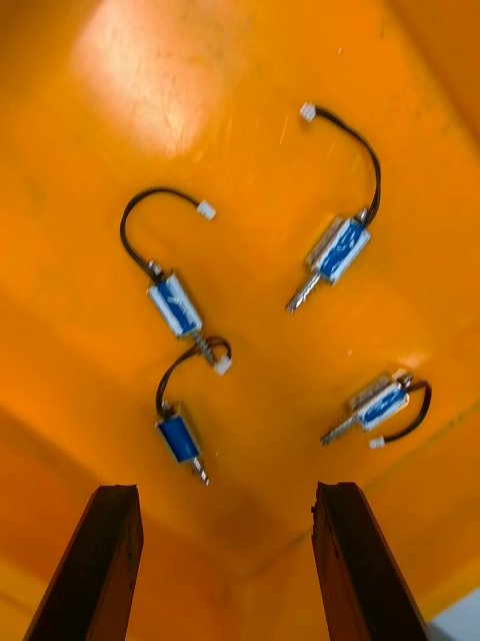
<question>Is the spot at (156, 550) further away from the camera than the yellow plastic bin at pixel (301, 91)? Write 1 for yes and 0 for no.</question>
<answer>1</answer>
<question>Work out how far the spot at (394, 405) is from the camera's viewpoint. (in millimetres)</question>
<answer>210 millimetres.</answer>
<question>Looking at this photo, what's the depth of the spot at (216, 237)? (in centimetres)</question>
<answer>19.1 centimetres.</answer>
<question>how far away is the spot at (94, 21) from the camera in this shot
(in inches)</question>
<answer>6.3 inches.</answer>
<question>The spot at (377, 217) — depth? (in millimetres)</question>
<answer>194 millimetres.</answer>
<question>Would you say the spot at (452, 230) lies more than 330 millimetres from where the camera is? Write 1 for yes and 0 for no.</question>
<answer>0</answer>
